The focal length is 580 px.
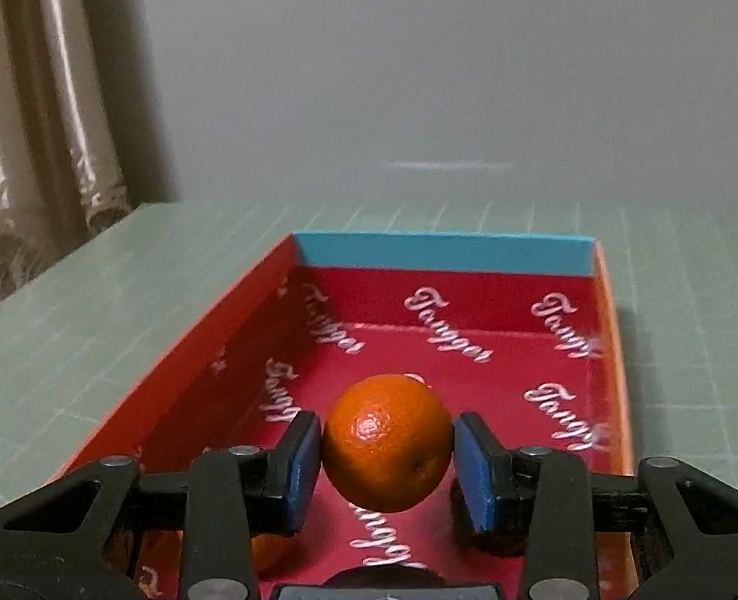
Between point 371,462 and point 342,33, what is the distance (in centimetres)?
49.0

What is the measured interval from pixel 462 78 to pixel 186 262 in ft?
0.97

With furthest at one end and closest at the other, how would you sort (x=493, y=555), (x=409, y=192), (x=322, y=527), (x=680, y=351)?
(x=409, y=192), (x=680, y=351), (x=322, y=527), (x=493, y=555)

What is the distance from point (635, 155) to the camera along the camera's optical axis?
0.48m

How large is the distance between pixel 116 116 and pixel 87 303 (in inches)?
13.26

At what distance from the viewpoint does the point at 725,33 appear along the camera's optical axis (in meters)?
0.40

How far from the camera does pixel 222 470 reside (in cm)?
9.6

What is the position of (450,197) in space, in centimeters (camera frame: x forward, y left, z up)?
(56.3, -7.9, 10.0)

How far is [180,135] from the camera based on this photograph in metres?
0.65

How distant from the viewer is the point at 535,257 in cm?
28.7

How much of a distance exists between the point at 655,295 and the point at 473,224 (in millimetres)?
172

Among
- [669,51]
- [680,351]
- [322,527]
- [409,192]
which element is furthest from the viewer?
[409,192]

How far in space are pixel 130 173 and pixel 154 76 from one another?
12.8cm

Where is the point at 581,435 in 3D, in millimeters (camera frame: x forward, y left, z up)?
(236, -91, -59)

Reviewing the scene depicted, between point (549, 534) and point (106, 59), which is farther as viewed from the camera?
point (106, 59)

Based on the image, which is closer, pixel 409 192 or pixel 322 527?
pixel 322 527

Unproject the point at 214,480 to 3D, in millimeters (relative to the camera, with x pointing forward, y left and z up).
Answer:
(92, 26, -30)

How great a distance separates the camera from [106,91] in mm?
629

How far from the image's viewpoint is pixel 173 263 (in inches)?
18.22

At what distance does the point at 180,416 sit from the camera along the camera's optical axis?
228mm

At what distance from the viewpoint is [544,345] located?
0.30m

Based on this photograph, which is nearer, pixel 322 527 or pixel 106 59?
pixel 322 527

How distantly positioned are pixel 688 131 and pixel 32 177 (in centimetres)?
68.8
